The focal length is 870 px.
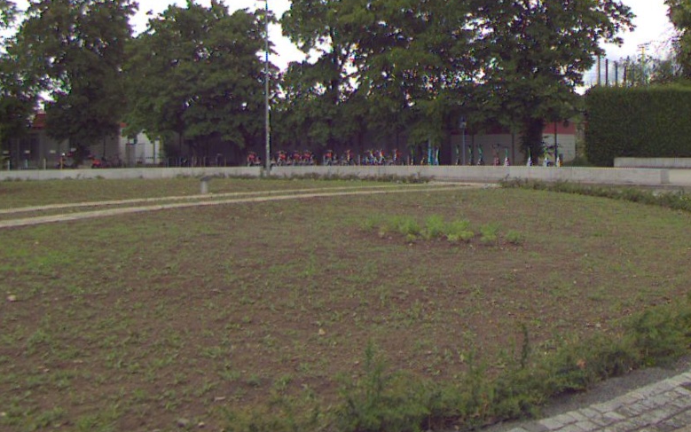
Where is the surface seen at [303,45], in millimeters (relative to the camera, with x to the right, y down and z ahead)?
(-2471, -9750, 51301)

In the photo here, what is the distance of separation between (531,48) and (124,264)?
39235mm

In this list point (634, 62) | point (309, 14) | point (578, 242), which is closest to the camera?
point (578, 242)

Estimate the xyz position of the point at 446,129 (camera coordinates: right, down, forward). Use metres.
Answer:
(6.66, -5.51, 57.13)

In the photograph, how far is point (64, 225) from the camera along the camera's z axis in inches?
412

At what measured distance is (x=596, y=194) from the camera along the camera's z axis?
18.7m

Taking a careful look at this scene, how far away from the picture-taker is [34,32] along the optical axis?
6199cm

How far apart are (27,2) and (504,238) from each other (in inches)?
2312

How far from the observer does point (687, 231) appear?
12.8 m

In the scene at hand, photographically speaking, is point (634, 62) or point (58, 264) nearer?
point (58, 264)

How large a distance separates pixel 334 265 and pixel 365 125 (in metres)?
45.9

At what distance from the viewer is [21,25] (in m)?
62.1

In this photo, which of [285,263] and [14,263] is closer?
[14,263]

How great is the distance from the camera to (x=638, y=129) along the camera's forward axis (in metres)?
43.1

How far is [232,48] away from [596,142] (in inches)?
963

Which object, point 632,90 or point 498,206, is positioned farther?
point 632,90

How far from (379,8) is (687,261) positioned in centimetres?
4004

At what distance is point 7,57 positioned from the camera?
204ft

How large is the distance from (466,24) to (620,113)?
9.01 meters

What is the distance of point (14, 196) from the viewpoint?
47.7ft

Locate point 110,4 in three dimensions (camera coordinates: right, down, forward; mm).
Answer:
(-17206, -14838, 62944)

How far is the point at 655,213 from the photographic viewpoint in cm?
1498

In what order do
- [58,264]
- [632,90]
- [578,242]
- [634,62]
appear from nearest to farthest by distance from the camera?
[58,264] → [578,242] → [632,90] → [634,62]
